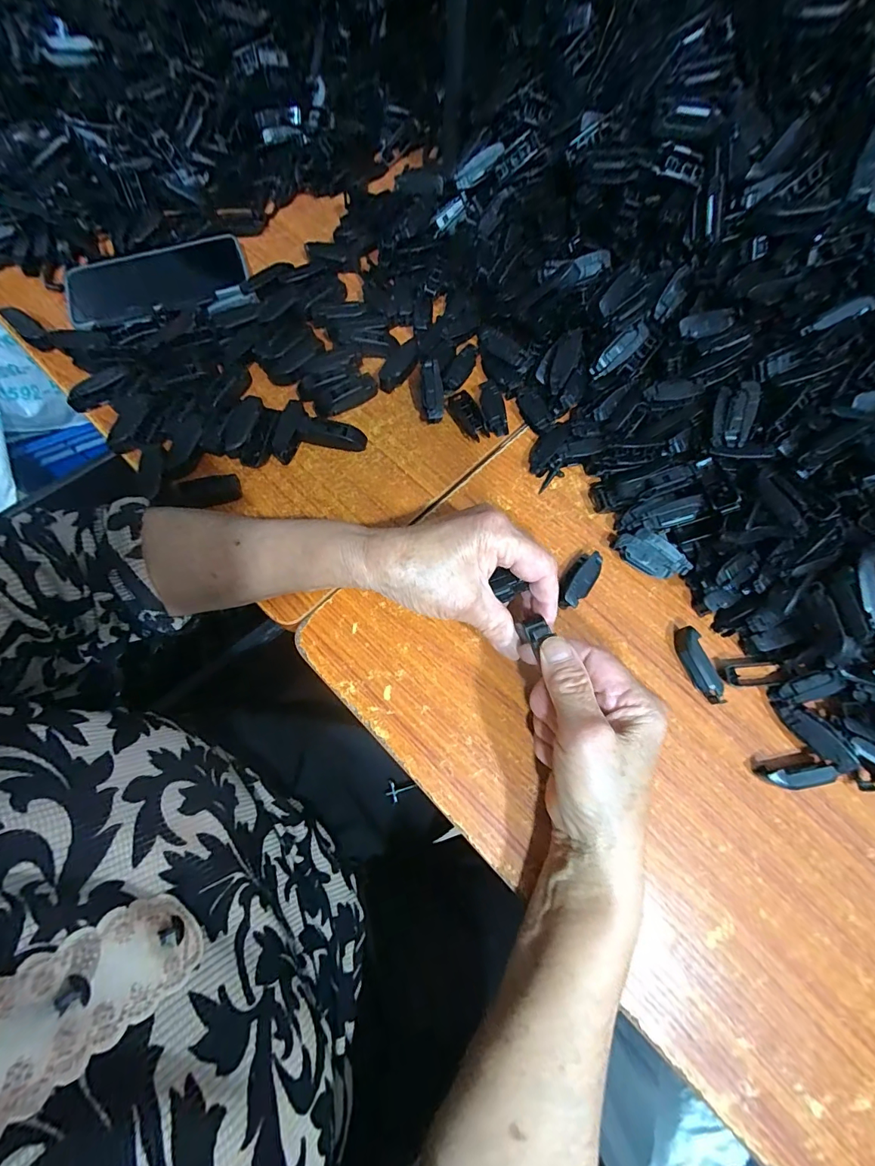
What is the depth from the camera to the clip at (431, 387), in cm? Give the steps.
Edge pixels: (428, 360), (435, 423)
Physical size parallel to the image plane ≈ 5.4 cm
Size in the image = √((435 - 428)² + (423 - 360)²) = 63 px
Focal length ≈ 430 px
Depth = focal length × physical size / size in the image = 430 × 5.4 / 63 = 36.9 cm
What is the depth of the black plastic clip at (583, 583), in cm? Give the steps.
Edge pixels: (597, 551), (560, 608)
Physical size parallel to the image plane ≈ 5.1 cm
Size in the image = √((597 - 560)² + (608 - 551)²) = 68 px
Depth = focal length × physical size / size in the image = 430 × 5.1 / 68 = 32.2 cm
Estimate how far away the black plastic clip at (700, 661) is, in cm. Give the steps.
Edge pixels: (678, 627), (718, 704)
Physical size parallel to the image plane ≈ 6.3 cm
Size in the image = √((718 - 678)² + (704 - 627)²) = 87 px
Depth = focal length × physical size / size in the image = 430 × 6.3 / 87 = 31.1 cm
